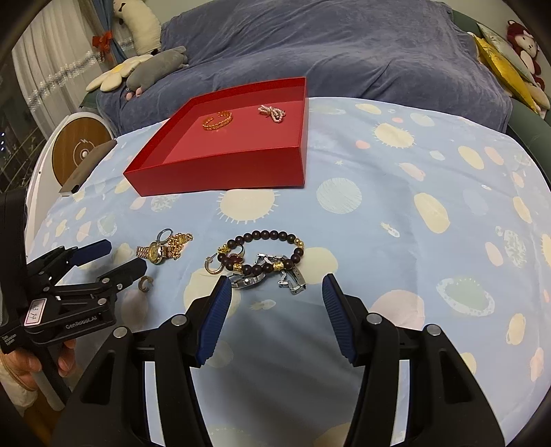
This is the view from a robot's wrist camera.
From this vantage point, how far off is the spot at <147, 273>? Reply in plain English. It's 18.7cm away.
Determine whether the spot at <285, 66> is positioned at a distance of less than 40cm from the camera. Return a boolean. false
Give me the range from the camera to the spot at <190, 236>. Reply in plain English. About 20.6cm from the camera.
